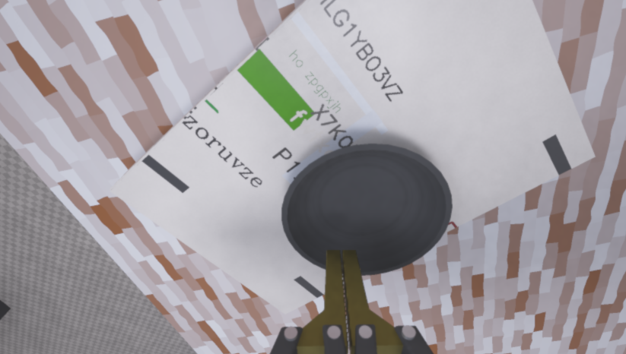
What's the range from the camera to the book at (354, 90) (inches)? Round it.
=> 6 inches
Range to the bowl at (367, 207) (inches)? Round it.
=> 7 inches
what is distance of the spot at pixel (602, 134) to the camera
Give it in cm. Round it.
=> 19 centimetres
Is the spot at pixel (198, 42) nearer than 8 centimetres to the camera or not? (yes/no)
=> no
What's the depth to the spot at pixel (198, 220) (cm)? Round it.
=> 19 centimetres
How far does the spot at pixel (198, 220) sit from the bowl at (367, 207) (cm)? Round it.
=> 10 centimetres
